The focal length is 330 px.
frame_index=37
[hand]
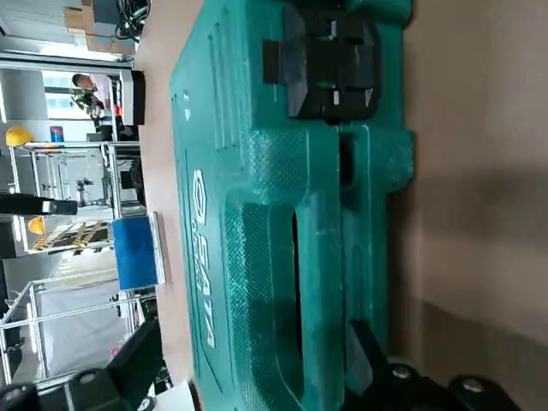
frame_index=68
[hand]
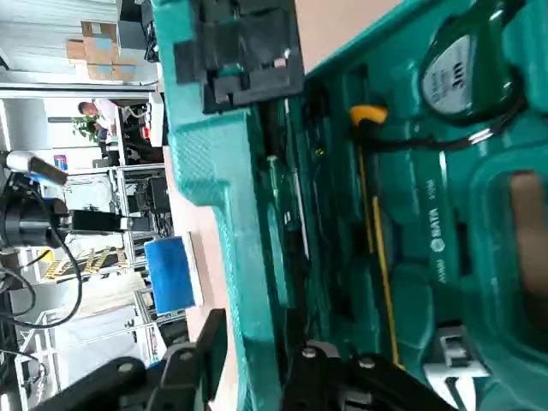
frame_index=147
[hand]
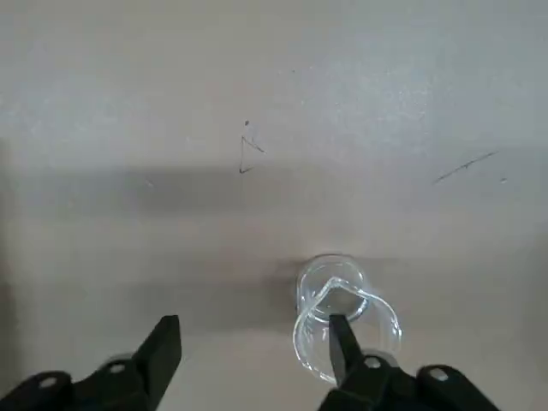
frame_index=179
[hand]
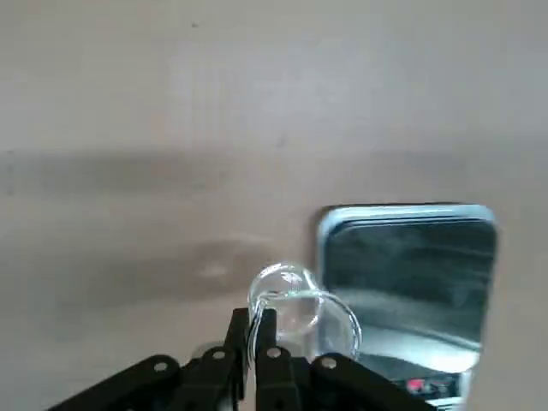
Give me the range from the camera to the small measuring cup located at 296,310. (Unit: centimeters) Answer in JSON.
{"estimate_cm": 20.2}
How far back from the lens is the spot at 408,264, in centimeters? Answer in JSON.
{"estimate_cm": 25.7}
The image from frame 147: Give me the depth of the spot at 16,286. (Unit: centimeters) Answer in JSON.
{"estimate_cm": 22.3}
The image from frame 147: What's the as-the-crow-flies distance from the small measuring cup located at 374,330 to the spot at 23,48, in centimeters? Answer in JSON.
{"estimate_cm": 27.8}
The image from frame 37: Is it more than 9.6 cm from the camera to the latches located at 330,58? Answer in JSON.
{"estimate": true}
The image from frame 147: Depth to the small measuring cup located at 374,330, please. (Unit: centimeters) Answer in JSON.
{"estimate_cm": 21.6}
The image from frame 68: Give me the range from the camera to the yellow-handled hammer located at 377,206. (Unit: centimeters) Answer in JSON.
{"estimate_cm": 28.0}
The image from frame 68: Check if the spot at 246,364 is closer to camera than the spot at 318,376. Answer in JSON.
{"estimate": false}
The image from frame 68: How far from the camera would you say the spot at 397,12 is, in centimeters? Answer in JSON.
{"estimate_cm": 22.7}
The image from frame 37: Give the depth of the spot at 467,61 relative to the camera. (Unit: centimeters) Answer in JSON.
{"estimate_cm": 14.3}
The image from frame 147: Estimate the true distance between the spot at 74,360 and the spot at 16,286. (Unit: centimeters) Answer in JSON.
{"estimate_cm": 6.4}
